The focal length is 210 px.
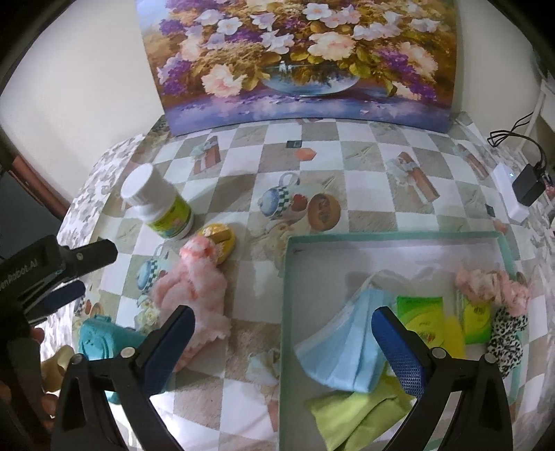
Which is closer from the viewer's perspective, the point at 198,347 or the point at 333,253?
the point at 198,347

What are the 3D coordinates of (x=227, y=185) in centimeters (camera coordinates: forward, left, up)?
(29.5, 7.9, 8.6)

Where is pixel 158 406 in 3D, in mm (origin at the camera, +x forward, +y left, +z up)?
(169, 149, -196)

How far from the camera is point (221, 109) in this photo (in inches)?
13.53

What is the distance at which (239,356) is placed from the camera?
0.634ft

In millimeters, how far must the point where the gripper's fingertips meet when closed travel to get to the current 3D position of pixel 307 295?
83

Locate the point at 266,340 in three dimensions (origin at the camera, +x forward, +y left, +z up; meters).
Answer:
(0.197, 0.014, -0.096)

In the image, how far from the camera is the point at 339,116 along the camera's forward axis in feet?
1.078

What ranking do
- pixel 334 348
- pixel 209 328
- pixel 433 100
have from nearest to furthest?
pixel 334 348, pixel 209 328, pixel 433 100

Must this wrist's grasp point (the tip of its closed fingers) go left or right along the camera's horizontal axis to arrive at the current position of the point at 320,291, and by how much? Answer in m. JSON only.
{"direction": "right", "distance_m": 0.038}

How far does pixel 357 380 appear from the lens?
119 millimetres

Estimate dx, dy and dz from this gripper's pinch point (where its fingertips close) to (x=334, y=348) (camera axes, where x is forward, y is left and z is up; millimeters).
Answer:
(16, -39, -42)

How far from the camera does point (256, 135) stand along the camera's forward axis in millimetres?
338

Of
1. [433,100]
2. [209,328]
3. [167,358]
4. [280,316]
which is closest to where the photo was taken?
[167,358]

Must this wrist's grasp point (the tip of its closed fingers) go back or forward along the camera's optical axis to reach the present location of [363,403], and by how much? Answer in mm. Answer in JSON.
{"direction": "back", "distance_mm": 21}

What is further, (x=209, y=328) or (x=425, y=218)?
(x=425, y=218)

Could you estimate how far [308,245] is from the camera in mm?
217

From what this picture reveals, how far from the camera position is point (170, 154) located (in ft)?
1.198

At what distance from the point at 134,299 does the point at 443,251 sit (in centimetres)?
40.1

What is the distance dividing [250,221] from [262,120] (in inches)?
9.12

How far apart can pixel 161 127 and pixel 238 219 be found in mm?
381

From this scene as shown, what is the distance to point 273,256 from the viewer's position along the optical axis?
23.5cm

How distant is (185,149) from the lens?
363 millimetres

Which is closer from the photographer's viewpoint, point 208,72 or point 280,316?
point 280,316

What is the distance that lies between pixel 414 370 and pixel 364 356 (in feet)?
0.256

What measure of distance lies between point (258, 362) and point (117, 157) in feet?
2.054

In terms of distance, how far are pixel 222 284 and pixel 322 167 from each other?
0.664 ft
